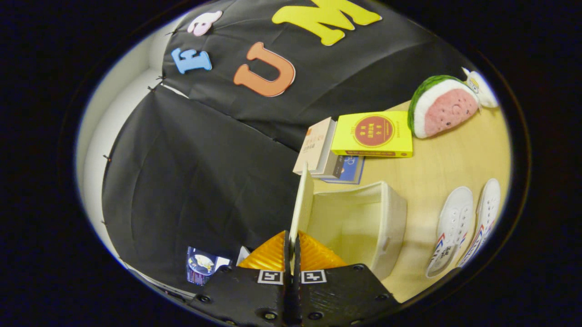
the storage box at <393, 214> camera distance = 21.8 cm
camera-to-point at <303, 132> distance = 89.6 cm
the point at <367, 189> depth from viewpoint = 27.1 cm
